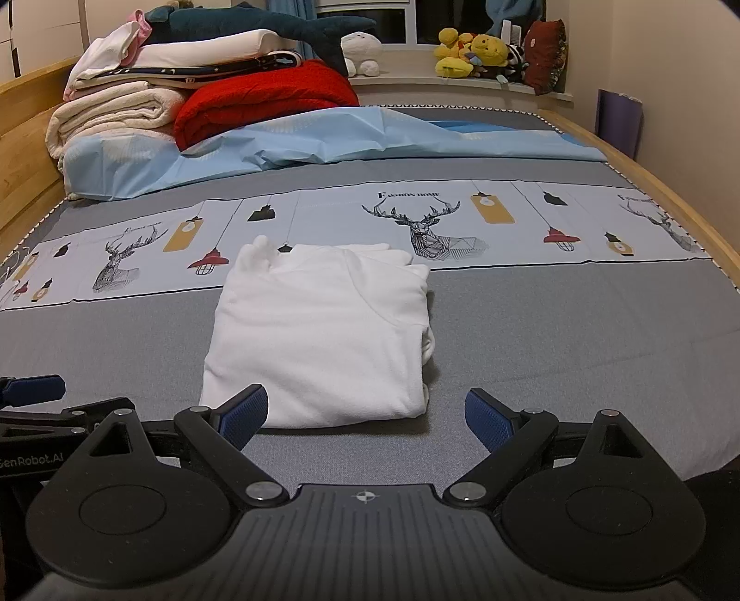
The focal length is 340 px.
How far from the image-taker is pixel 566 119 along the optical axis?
113.4 cm

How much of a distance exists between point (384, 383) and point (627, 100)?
4.925 ft

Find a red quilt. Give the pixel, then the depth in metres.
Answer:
(263,97), 0.799 metres

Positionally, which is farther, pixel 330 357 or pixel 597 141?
pixel 597 141

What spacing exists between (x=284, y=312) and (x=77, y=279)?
0.584 meters

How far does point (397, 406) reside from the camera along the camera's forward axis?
29.8 centimetres

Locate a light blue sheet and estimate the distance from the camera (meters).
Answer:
[323,138], 0.849 meters

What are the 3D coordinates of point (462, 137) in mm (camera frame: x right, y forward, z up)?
(282, 920, 516)

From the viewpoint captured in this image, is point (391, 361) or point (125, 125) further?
point (125, 125)

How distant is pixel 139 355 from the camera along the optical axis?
16.05 inches

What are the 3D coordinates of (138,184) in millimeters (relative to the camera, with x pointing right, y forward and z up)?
(-712, 854, 392)

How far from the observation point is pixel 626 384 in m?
0.325

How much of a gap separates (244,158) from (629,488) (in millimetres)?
1013

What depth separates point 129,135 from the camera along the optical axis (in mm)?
787

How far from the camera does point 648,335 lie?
0.374 metres

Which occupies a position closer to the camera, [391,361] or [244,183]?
[391,361]

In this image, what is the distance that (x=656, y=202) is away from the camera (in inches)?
26.64

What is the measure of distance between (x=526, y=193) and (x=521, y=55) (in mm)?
1133

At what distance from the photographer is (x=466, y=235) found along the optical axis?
0.564 meters
